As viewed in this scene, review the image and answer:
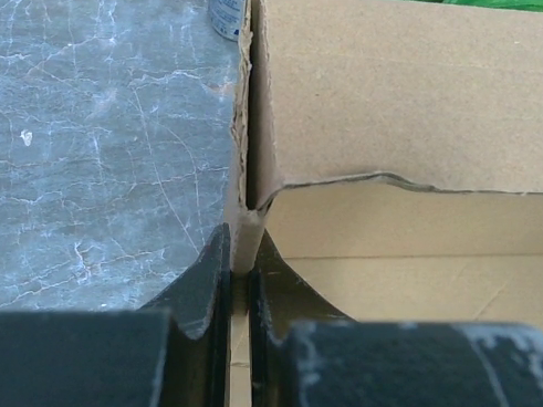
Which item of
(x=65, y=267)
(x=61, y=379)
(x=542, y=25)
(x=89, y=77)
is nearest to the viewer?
(x=61, y=379)

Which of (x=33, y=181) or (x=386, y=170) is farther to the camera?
(x=33, y=181)

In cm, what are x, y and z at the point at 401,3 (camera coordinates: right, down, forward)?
(3.2, -5.0, 10.6)

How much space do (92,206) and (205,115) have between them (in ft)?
0.299

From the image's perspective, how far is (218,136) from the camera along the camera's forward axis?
0.278 meters

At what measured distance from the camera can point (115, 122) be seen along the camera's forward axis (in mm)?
268

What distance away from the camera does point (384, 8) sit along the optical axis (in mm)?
104

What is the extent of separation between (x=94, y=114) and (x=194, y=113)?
0.063m

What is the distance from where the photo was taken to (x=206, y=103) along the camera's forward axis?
0.928 feet

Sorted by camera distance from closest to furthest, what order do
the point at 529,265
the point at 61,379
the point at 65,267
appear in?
1. the point at 61,379
2. the point at 65,267
3. the point at 529,265

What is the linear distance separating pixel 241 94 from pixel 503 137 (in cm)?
5.6

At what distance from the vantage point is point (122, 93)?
0.273 m

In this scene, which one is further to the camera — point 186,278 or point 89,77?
point 89,77

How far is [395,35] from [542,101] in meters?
0.035

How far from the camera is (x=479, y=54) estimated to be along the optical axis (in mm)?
101

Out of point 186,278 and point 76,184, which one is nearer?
point 186,278

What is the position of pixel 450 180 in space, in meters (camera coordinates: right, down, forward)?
(0.033, -0.004, 0.082)

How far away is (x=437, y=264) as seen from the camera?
281mm

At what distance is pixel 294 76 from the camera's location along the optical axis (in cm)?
8.9

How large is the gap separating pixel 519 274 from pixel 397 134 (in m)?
0.252

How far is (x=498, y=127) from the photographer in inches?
3.57

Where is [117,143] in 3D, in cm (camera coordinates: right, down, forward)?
(-9.6, -3.8, 26.4)
